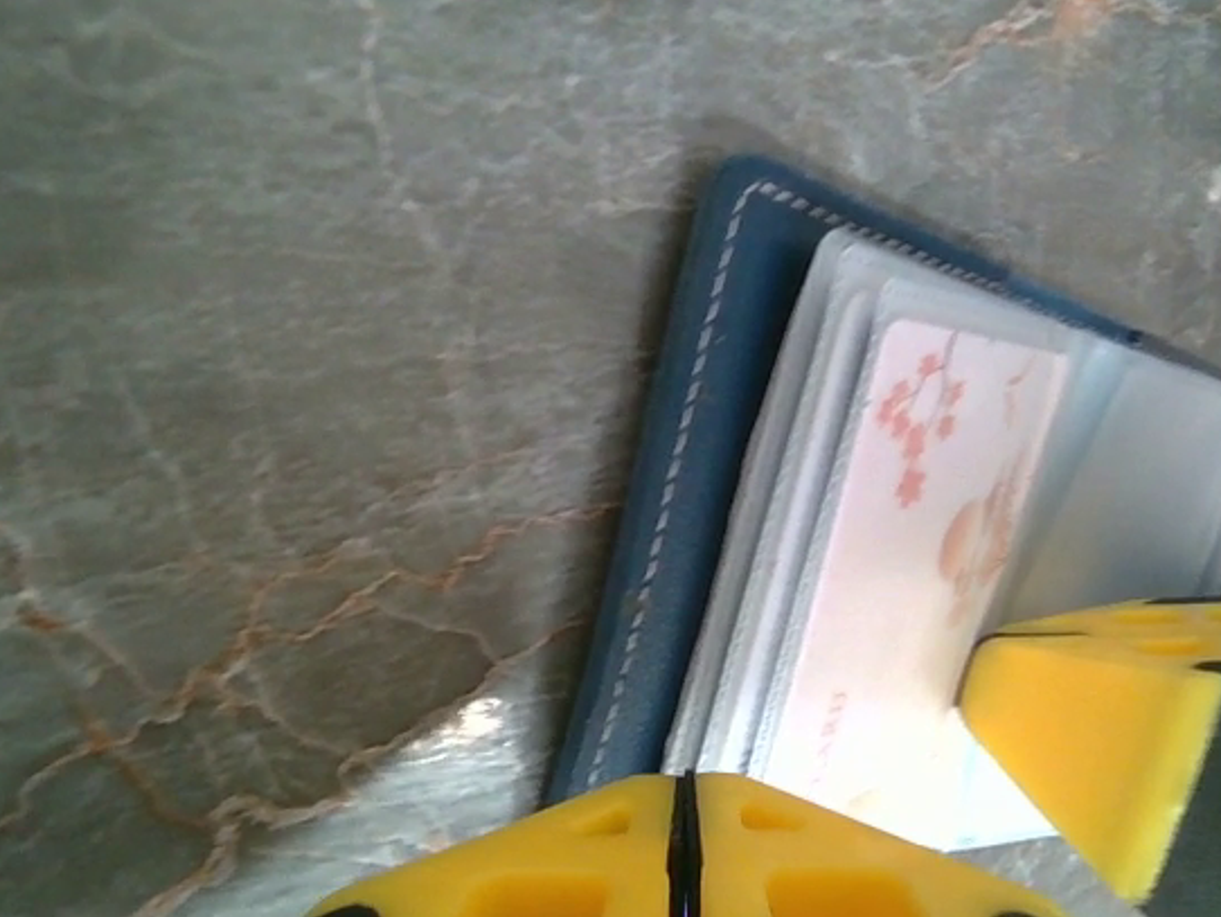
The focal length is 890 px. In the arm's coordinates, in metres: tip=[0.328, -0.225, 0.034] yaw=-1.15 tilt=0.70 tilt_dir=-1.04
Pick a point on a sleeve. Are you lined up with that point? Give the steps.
Sleeve: at (931, 508)
Spot straight below the gripper: (590, 736)
Offset right in the image ~ 0.053 m
Offset up in the image ~ 0.018 m
Image right, in the arm's axes = (cos(yaw), sin(yaw)) = (cos(-1.15), sin(-1.15)) = (0.408, -0.913)
Image up, in the arm's axes = (-sin(yaw), cos(yaw)) = (0.913, 0.408)
Move = offset right * image right + offset up * image up = 0.053 * (0.408, -0.913) + 0.018 * (0.913, 0.408) = (0.038, -0.041) m
New position = tip + move = (0.328, -0.225) + (0.038, -0.041) = (0.366, -0.266) m
Distance to move = sqrt(0.038**2 + (-0.041)**2) = 0.056 m
Lined up (within 0.02 m)? 0.056 >= 0.02, so no
